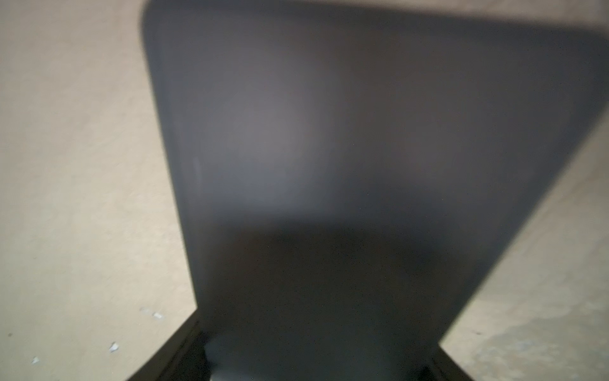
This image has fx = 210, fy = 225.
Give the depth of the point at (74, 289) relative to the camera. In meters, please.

0.145 m

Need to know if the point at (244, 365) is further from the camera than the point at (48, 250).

no

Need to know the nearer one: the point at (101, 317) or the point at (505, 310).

the point at (505, 310)

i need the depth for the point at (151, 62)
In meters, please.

0.095 m

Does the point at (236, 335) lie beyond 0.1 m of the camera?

no

